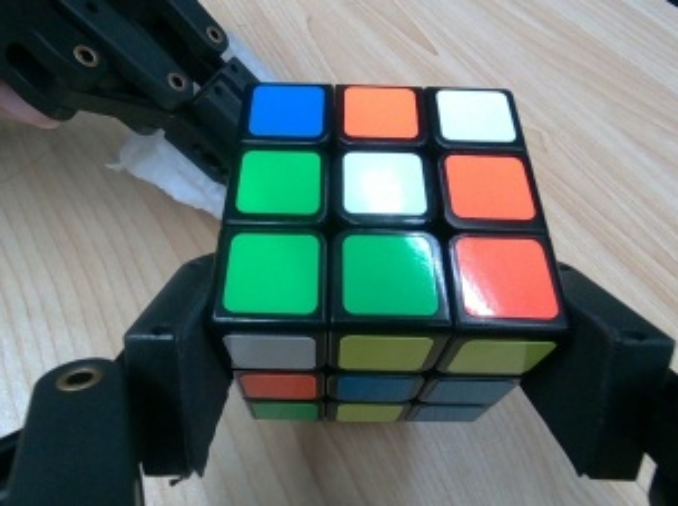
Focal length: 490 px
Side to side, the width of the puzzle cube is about 4.9 cm.
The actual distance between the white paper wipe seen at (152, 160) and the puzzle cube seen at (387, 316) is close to 11.2 cm.
